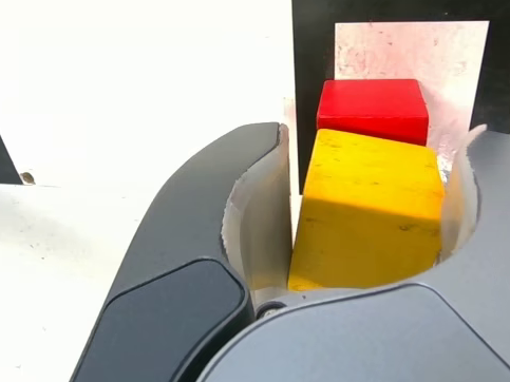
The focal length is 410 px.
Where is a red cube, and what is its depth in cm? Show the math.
Pixel: (384, 109)
Endpoints: (321, 97), (427, 114)
Size in pixels = sqrt((427 - 321)**2 + (114 - 97)**2) = 107 px
True size ~ 4.2 cm
Distance = focal length * true size / size in pixels = 410 * 4.2 / 107 = 16.1 cm
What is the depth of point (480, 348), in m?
0.053
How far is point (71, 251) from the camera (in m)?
0.271
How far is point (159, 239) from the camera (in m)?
0.079
